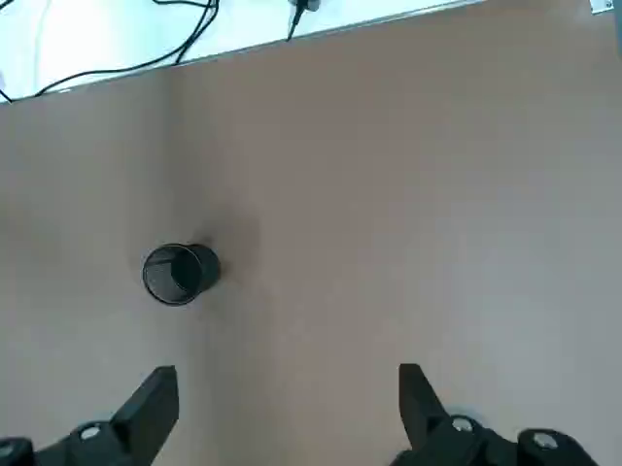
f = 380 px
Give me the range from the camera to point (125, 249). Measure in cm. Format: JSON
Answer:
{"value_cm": 63.4}
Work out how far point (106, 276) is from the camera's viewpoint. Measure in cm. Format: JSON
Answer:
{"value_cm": 63.6}
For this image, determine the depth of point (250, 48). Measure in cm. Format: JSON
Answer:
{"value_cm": 63.3}
